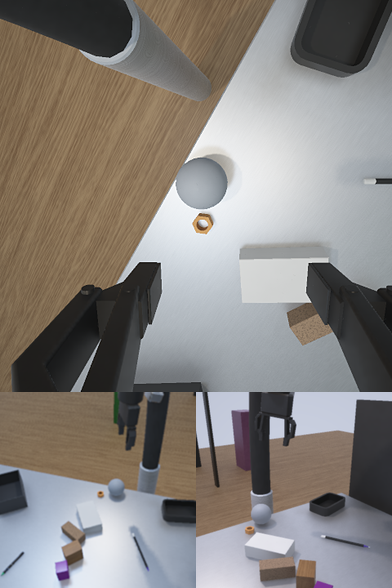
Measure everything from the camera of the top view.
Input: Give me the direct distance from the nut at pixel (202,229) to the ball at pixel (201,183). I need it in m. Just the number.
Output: 0.100
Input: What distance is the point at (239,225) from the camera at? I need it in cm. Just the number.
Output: 41.0
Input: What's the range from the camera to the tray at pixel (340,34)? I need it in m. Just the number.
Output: 0.326
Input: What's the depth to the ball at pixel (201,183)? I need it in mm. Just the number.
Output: 336
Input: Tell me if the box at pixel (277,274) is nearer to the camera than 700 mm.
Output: Yes.
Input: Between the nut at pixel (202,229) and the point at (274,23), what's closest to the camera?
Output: point at (274,23)
